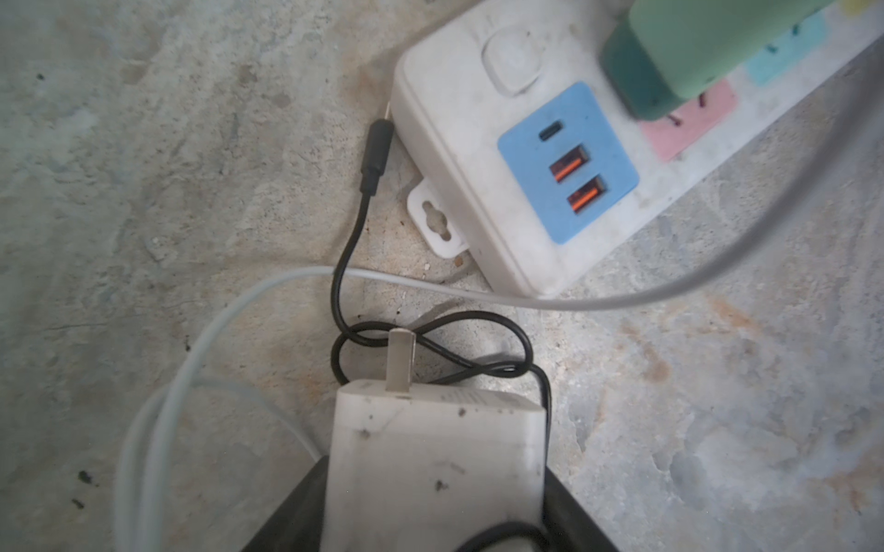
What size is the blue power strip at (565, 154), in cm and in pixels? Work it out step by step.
Actual span: about 3.4 cm
Edge pixels: (538, 109), (601, 214)
Apparent span = sqrt((601 - 538)^2 + (214 - 109)^2) = 122 px
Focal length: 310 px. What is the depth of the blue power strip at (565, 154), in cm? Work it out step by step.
Depth = focal length * actual span / apparent span = 310 * 3.4 / 122 = 8.6 cm
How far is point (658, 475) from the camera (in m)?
0.131
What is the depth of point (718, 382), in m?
0.134
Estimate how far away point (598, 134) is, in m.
0.092
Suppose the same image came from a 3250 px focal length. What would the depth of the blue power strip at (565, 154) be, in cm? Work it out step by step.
Depth = focal length * actual span / apparent span = 3250 * 3.4 / 122 = 90.6 cm
